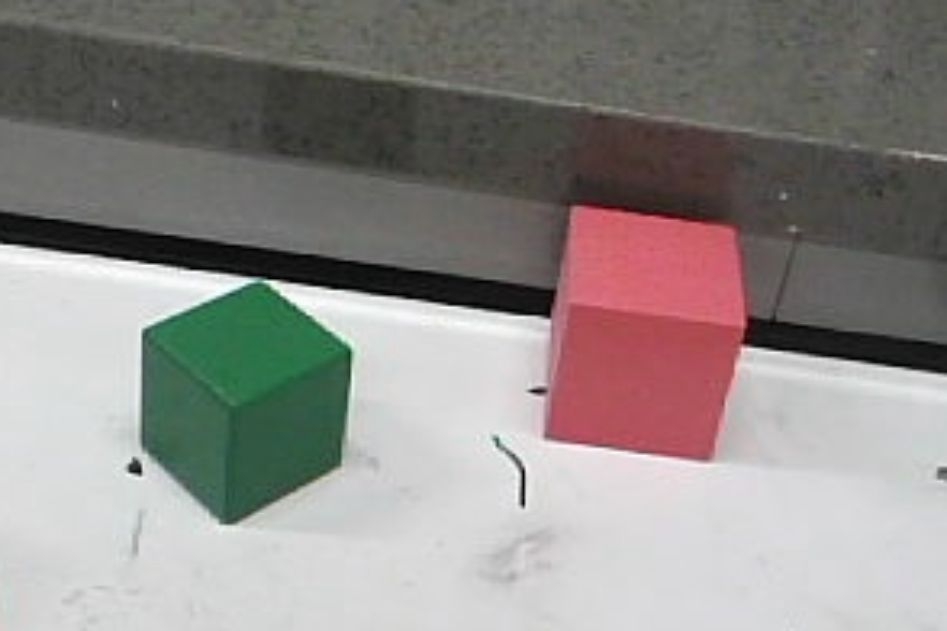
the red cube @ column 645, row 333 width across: 6.0 centimetres
